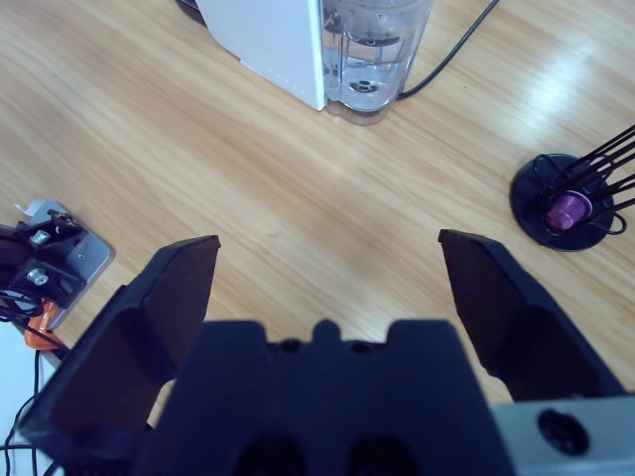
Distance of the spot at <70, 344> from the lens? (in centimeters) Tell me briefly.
It's 31.1 cm away.

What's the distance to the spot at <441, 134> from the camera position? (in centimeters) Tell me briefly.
Close to 34.3 cm.

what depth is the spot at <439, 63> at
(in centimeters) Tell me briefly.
It's roughly 35.9 cm from the lens.

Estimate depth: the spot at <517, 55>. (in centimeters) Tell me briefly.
Somewhere near 35.9 cm.

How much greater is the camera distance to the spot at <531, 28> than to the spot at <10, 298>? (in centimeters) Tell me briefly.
I'd say 8.5 cm.

